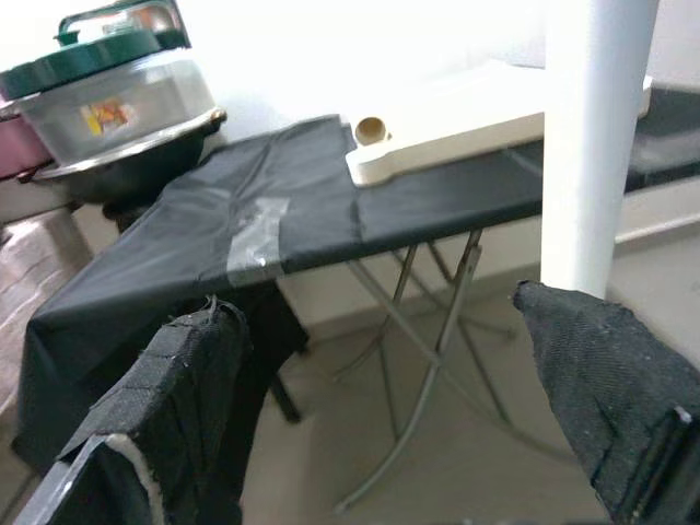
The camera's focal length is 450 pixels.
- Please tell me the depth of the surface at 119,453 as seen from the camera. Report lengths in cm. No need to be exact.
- 6 cm
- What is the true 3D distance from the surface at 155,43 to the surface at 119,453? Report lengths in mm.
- 1058 mm
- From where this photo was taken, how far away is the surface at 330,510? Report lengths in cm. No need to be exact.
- 92 cm
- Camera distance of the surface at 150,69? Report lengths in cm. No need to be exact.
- 85 cm
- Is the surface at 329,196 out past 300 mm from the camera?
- yep
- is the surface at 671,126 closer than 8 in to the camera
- nope
